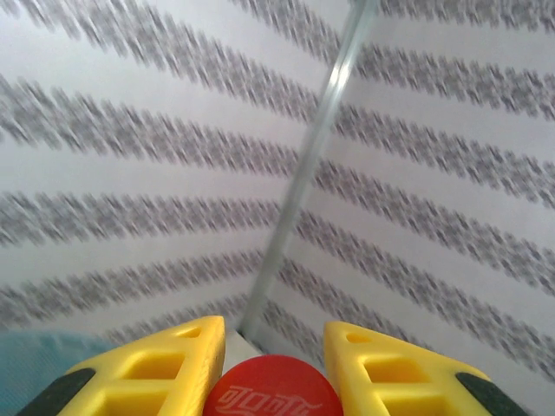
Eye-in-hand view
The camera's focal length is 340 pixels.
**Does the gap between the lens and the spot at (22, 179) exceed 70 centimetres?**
nope

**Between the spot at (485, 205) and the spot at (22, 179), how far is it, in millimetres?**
roughly 730 millimetres

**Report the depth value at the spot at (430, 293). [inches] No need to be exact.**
roughly 27 inches

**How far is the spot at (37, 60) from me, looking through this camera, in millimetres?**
roughly 376 millimetres

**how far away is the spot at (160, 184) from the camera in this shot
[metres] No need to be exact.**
roughly 0.57 metres

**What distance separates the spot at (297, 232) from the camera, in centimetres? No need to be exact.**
roughly 87 centimetres

